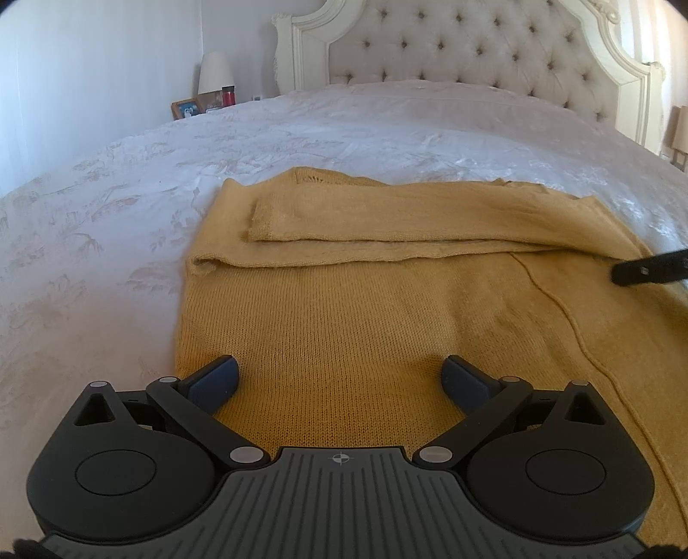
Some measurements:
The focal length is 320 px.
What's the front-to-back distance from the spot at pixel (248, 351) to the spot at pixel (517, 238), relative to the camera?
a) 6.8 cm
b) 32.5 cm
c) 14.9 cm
a
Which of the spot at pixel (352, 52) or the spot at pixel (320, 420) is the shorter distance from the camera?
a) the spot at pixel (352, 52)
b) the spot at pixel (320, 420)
b
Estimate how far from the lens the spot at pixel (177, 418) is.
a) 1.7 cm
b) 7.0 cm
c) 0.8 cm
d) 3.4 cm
b
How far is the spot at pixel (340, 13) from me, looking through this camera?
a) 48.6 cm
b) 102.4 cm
b
